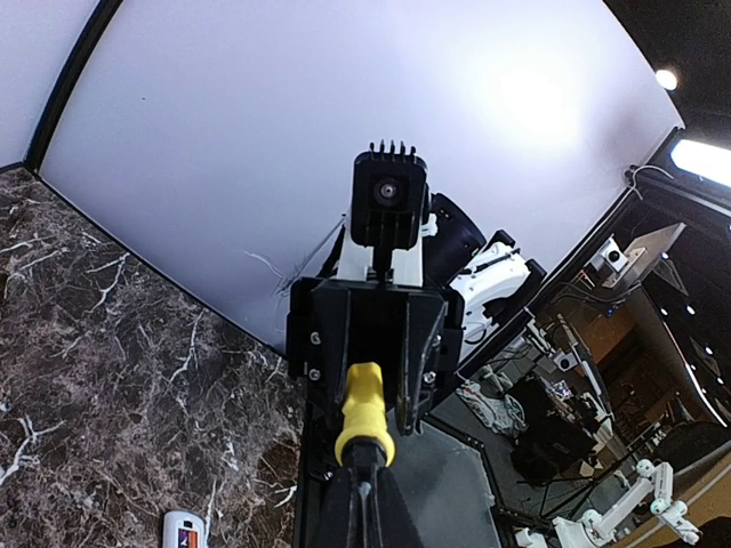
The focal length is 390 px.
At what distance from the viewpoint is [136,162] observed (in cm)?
63.4

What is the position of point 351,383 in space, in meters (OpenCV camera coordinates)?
(-0.002, 0.045, 0.159)

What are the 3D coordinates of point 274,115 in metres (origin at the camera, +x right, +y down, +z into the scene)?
(-0.137, -0.270, 0.615)

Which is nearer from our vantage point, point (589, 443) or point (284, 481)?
point (284, 481)

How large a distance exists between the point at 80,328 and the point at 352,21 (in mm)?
623

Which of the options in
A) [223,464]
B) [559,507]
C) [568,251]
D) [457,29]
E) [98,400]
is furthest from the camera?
[559,507]

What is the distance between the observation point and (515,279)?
1.540 feet

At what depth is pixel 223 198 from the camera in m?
0.669

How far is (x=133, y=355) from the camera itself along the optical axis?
18.72 inches

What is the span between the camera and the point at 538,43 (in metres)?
0.562

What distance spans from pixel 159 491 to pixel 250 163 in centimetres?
52.6

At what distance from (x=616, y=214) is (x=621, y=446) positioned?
14.408 feet

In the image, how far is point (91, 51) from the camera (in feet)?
1.771

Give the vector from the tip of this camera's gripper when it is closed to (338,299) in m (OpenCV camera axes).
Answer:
(-0.011, -0.042, 0.103)

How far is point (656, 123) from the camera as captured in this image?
1.996 feet

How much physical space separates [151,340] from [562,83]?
818 mm

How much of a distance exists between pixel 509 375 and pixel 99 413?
4.147 m

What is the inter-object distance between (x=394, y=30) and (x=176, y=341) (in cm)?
61.3

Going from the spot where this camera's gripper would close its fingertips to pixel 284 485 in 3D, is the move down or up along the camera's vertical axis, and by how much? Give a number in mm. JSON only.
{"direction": "down", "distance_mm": 238}

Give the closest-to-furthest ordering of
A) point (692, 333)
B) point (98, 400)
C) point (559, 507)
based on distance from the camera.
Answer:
1. point (98, 400)
2. point (559, 507)
3. point (692, 333)

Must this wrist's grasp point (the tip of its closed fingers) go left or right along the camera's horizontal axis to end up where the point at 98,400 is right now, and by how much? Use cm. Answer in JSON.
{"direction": "left", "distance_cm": 31.1}

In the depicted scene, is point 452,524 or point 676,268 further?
point 676,268

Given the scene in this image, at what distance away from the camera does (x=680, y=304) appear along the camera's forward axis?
4033mm

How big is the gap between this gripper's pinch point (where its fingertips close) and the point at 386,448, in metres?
0.024

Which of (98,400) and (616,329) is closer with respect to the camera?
(98,400)

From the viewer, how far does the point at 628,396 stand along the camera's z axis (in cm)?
385.5

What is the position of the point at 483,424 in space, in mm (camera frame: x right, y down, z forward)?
(1124, 1305, 3160)
